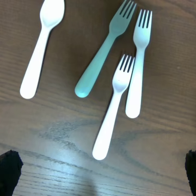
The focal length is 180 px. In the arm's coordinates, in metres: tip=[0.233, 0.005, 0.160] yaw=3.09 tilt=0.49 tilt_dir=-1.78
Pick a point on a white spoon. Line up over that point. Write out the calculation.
White spoon: pixel (42, 46)
Spot straight below the gripper: (90, 123)
Error right in the picture ~ -0.073 m
Error up in the picture ~ 0.113 m
Picture right, in the arm's axes = (cos(yaw), sin(yaw)) = (cos(3.09), sin(3.09)) = (-0.999, 0.052)
Picture up, in the arm's axes = (-sin(yaw), cos(yaw)) = (-0.052, -0.999)
Move = error right * picture right + error up * picture up = -0.073 * (-0.999, 0.052) + 0.113 * (-0.052, -0.999) = (0.067, -0.117) m
New position = tip + move = (0.233, 0.005) + (0.067, -0.117) = (0.300, -0.112) m
Length of the move = sqrt(0.067**2 + (-0.117)**2) = 0.135 m
Lined up before the move (within 0.02 m)? 0.135 >= 0.02, so no
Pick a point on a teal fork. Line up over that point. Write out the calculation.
Teal fork: pixel (103, 52)
Spot straight below the gripper: (90, 123)
Error right in the picture ~ 0.017 m
Error up in the picture ~ 0.108 m
Picture right, in the arm's axes = (cos(yaw), sin(yaw)) = (cos(3.09), sin(3.09)) = (-0.999, 0.052)
Picture up, in the arm's axes = (-sin(yaw), cos(yaw)) = (-0.052, -0.999)
Move = error right * picture right + error up * picture up = 0.017 * (-0.999, 0.052) + 0.108 * (-0.052, -0.999) = (-0.023, -0.107) m
New position = tip + move = (0.233, 0.005) + (-0.023, -0.107) = (0.210, -0.102) m
Length of the move = sqrt((-0.023)**2 + (-0.107)**2) = 0.109 m
Lined up before the move (within 0.02 m)? 0.109 >= 0.02, so no
